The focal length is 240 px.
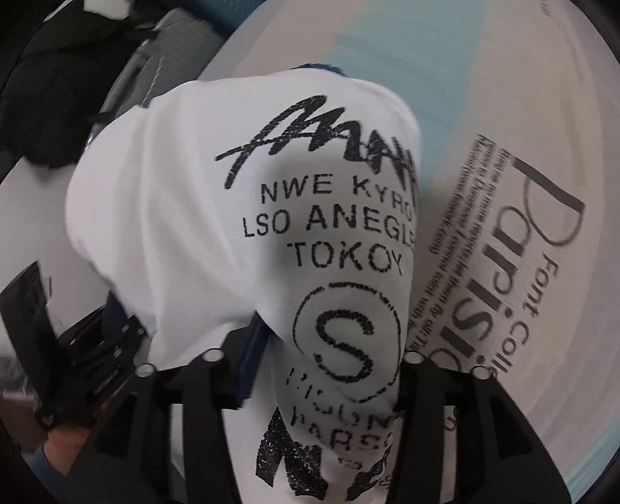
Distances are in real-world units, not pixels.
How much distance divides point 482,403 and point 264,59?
40.4cm

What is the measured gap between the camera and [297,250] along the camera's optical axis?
0.263 feet

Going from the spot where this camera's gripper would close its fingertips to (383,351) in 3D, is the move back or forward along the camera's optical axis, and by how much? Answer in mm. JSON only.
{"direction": "back", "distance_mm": 58}

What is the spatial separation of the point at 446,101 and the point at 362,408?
0.725ft

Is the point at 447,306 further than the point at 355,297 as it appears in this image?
Yes

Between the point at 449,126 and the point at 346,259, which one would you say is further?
the point at 449,126

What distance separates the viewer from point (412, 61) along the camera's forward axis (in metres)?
0.164

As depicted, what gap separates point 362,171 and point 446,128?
0.445ft

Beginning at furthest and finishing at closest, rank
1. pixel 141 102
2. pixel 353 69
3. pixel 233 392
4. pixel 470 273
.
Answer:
pixel 141 102 → pixel 353 69 → pixel 470 273 → pixel 233 392

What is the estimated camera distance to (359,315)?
7.3cm

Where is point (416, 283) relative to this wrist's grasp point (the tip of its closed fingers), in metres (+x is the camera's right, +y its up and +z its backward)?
(0.068, 0.016, -0.022)

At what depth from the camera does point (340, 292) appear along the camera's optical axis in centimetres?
7.4

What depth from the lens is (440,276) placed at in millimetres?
145

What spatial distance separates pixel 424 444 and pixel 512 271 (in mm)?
139

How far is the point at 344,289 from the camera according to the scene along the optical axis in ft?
0.242

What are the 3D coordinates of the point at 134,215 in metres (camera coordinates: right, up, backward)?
(-0.112, 0.024, -0.116)

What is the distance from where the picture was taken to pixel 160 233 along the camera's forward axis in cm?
10.9

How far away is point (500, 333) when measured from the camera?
0.394 feet

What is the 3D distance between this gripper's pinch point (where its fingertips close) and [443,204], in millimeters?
116

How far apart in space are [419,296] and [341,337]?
0.320 ft

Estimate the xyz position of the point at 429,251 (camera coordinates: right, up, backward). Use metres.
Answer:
(0.078, 0.002, -0.150)

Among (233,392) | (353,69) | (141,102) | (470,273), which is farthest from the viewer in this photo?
(141,102)

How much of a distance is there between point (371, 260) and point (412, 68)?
21.5 centimetres

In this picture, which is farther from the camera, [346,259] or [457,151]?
[457,151]

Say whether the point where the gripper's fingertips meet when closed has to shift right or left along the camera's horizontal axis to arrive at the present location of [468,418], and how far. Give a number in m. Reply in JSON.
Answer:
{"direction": "right", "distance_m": 0.048}

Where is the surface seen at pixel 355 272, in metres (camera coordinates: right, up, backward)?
(0.013, -0.006, -0.073)

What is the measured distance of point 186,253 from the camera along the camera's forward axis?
106 mm
